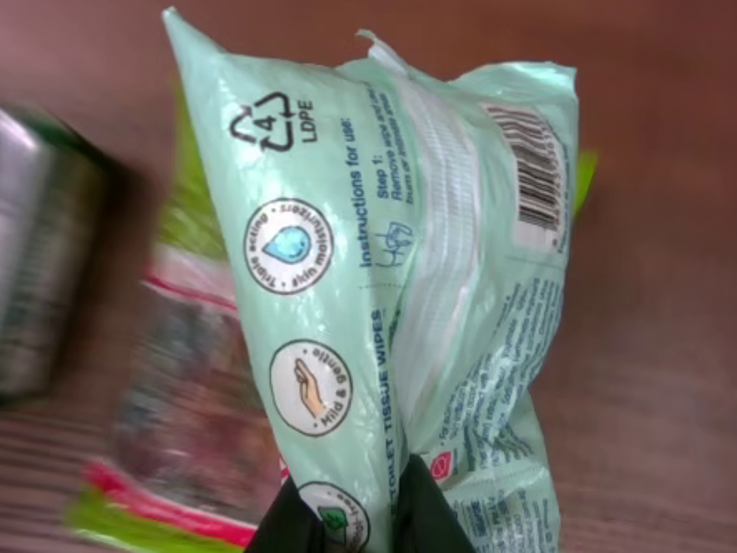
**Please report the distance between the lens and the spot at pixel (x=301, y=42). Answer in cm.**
The camera is 21.0 cm from the spot at pixel (x=301, y=42).

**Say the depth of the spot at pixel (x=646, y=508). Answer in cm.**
20.9 cm or so.

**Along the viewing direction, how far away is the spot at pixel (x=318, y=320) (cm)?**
Around 7.1 cm.

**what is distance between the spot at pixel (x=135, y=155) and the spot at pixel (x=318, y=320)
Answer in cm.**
Straight line: 16.6 cm.

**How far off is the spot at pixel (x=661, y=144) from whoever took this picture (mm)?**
Its depth is about 215 mm.

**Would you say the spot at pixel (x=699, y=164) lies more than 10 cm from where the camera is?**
Yep

